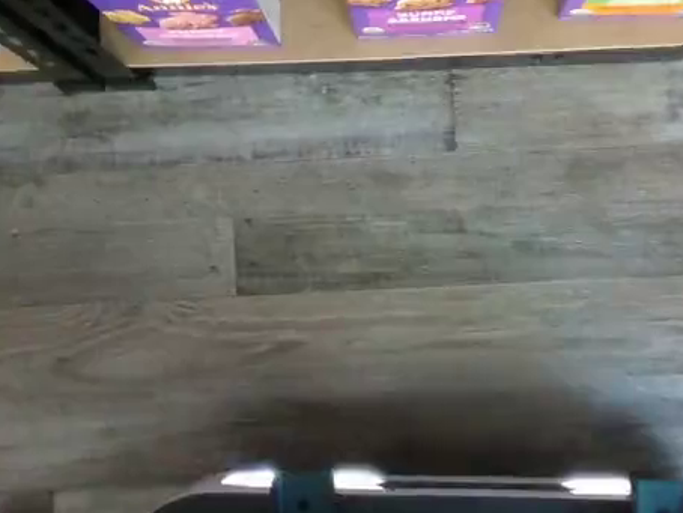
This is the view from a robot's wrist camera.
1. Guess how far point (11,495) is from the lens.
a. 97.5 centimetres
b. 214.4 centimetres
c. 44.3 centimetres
a
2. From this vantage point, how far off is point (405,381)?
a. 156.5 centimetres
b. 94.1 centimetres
b
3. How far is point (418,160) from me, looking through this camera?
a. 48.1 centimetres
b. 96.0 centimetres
b
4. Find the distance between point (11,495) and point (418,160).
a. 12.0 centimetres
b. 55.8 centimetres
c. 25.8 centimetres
b
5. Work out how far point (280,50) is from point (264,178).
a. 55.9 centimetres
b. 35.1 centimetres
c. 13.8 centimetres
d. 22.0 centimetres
c
